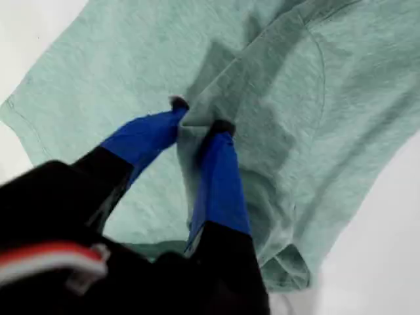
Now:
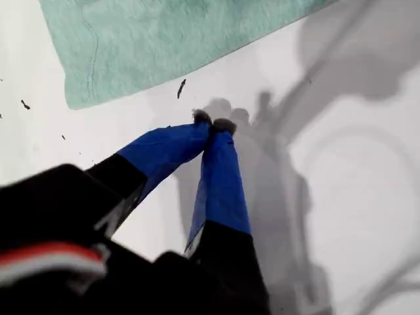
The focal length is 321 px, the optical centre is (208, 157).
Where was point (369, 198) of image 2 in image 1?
out of view
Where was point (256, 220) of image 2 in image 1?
out of view
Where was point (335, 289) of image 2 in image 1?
out of view
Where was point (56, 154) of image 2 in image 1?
out of view
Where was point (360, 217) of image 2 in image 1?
out of view
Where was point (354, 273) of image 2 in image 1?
out of view
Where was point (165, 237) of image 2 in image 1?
out of view
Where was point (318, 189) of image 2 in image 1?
out of view
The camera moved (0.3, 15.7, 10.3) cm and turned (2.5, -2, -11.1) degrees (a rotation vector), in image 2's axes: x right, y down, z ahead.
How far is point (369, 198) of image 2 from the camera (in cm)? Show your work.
Same point in image 1: out of view, so can't triangulate
Depth ≈ 15.9 cm
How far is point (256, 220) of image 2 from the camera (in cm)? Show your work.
Same point in image 1: out of view, so can't triangulate
Depth ≈ 18.3 cm
